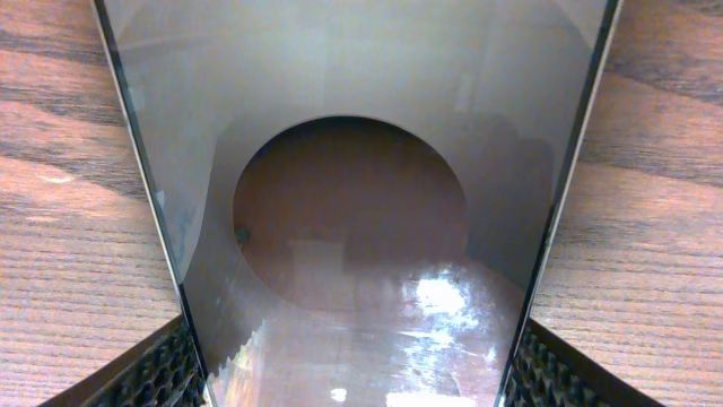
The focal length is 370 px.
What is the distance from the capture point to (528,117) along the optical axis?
65 millimetres

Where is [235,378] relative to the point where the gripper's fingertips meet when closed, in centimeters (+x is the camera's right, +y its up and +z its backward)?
(-3.3, -1.2, 0.0)

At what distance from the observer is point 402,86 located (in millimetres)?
62

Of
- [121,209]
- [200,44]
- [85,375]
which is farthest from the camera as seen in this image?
[85,375]

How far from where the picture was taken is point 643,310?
9.2 cm

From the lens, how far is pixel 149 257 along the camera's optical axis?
8.7 centimetres

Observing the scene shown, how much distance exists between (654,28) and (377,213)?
0.058m

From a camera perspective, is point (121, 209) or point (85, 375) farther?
point (85, 375)

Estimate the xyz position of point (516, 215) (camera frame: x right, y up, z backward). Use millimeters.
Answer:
(31, -2, -74)

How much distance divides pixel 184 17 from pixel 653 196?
3.79 inches

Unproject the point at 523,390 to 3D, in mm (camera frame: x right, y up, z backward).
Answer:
(35, -41, -81)

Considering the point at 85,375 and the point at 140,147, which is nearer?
the point at 140,147

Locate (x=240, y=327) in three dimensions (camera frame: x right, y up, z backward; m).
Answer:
(-0.030, -0.030, -0.088)

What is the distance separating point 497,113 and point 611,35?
0.023 meters

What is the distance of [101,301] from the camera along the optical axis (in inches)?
3.68

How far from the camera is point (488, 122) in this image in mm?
65

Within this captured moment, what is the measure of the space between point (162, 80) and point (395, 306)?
6.5cm

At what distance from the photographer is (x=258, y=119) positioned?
6.6cm

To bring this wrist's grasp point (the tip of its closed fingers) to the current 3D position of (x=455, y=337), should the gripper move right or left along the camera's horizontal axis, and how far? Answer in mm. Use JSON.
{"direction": "right", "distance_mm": 23}

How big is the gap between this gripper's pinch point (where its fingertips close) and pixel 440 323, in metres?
0.022

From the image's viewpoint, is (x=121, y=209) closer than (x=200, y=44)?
No

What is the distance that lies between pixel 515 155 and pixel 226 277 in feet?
0.216

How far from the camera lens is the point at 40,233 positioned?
3.32 inches

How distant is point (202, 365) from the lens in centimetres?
8.5

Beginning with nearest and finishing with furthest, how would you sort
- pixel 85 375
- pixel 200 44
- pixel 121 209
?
pixel 200 44, pixel 121 209, pixel 85 375
